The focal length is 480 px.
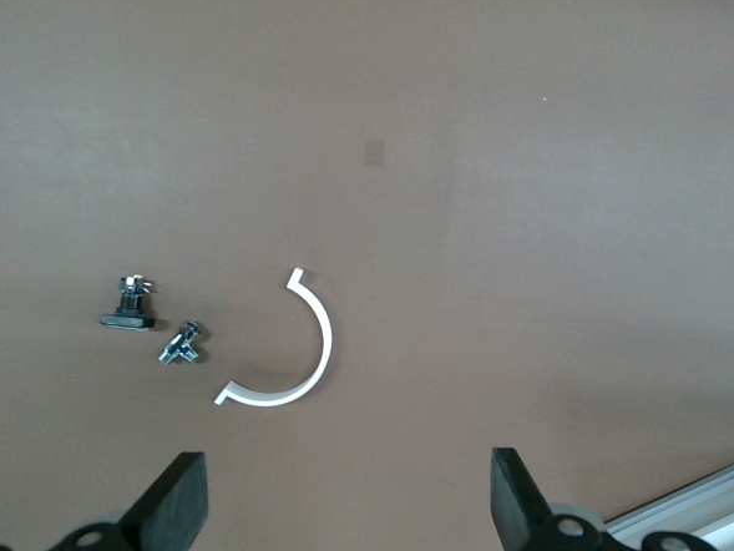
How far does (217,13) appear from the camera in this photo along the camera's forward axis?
568mm

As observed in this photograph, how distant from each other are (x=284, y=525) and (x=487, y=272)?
42.0 centimetres

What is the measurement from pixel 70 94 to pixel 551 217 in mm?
595

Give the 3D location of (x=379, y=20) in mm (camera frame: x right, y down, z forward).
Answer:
(15, -299, 566)

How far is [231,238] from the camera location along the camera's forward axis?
59.4 centimetres

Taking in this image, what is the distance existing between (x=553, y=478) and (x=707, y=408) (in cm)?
21.8

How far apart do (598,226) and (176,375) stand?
1.832 ft

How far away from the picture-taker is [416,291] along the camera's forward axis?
1.959ft

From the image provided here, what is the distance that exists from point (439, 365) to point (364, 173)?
25.5 centimetres

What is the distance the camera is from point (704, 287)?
1.938 feet

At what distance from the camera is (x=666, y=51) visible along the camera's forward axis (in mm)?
564

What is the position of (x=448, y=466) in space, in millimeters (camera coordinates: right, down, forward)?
(105, 248, 619)

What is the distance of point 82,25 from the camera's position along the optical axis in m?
0.571

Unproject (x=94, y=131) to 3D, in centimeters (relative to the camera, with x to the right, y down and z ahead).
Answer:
(-32.6, -17.2, 58.4)

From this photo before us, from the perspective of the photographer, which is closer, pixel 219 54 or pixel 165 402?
pixel 219 54

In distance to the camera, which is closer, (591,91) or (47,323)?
(591,91)

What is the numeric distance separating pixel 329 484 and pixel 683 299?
1.669ft

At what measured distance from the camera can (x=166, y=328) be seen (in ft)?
1.989

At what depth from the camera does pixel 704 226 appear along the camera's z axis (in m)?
0.583

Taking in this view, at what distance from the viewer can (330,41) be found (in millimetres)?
569
